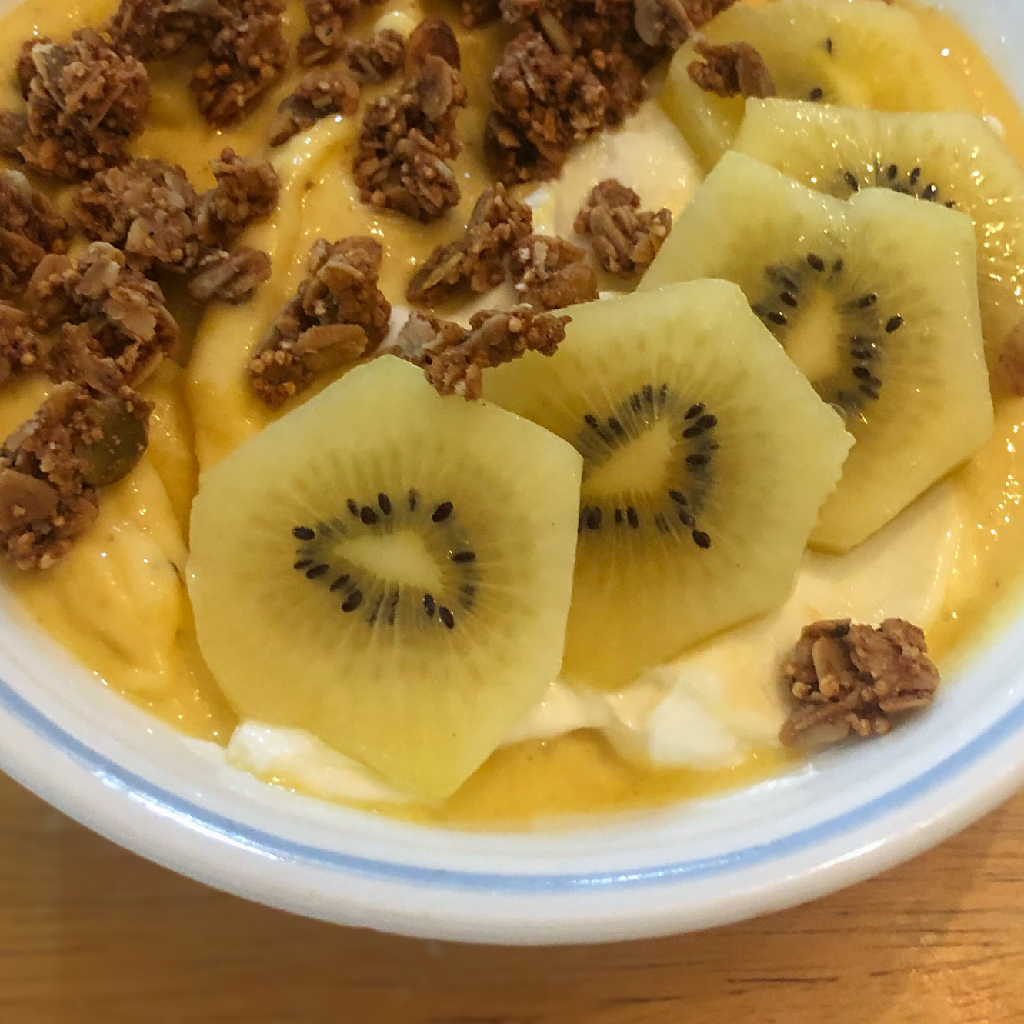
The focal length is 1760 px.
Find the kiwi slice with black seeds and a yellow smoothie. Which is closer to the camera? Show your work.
Kiwi slice with black seeds: at (387, 572), depth ≈ 17.7 cm
Yellow smoothie: at (324, 198), depth ≈ 20.3 cm
Compare the depths: 17.7 < 20.3
Answer: kiwi slice with black seeds
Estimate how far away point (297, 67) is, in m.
0.21
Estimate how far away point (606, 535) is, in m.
0.18
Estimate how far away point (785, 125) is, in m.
0.20
